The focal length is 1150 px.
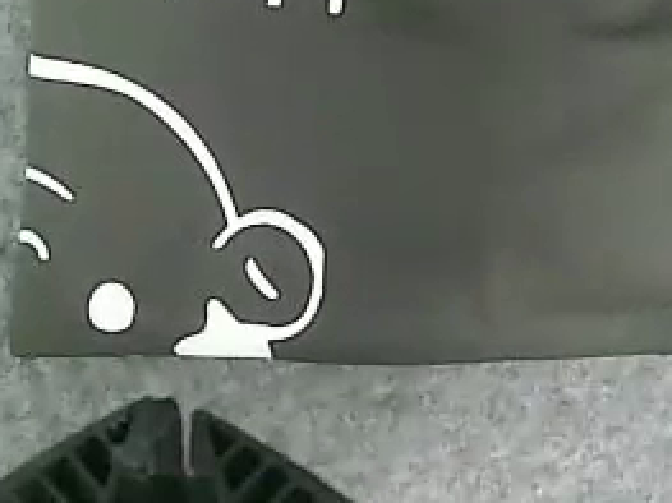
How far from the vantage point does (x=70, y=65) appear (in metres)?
0.237

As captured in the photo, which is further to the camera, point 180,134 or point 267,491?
point 180,134

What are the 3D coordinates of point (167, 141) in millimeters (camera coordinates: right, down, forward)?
(-37, -24, 247)

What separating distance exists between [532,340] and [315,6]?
0.089 meters

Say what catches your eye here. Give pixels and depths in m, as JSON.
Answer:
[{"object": "folded dark shirt", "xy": [491, 144], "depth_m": 0.253}]

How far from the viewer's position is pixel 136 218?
0.248m

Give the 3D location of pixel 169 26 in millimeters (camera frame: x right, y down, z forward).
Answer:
(-35, -48, 242)

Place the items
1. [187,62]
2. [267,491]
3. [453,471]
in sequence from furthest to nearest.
[453,471] > [187,62] > [267,491]

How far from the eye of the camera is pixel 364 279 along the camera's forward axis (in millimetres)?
258

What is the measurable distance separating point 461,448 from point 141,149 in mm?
110

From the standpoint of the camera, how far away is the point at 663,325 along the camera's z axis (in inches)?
10.32

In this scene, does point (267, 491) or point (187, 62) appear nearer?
point (267, 491)

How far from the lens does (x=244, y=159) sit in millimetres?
252

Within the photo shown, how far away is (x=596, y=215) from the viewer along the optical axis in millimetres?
253

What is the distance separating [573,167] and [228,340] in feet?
0.276

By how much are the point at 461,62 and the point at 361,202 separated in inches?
1.47

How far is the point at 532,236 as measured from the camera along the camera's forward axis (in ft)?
0.836

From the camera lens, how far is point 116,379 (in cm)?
26.9
